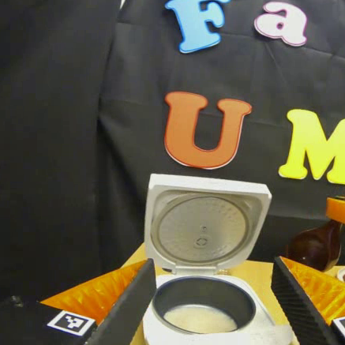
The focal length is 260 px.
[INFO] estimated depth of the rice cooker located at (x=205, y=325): 454 millimetres
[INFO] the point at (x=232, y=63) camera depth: 870 millimetres
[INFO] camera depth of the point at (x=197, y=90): 908 millimetres
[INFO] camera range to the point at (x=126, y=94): 921 millimetres
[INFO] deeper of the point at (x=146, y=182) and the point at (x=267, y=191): The point at (x=146, y=182)
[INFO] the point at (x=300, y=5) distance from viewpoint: 747 millimetres
